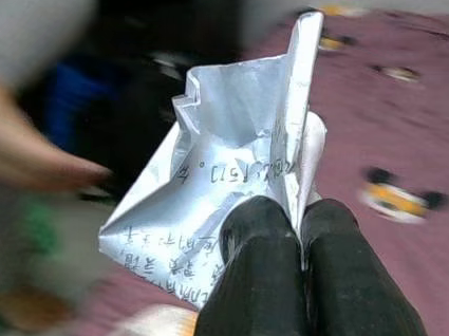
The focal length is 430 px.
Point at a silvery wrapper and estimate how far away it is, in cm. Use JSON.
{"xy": [229, 150], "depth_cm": 12.9}
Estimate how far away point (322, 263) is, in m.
0.07
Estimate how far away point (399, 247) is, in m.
0.57
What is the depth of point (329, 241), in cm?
7.6
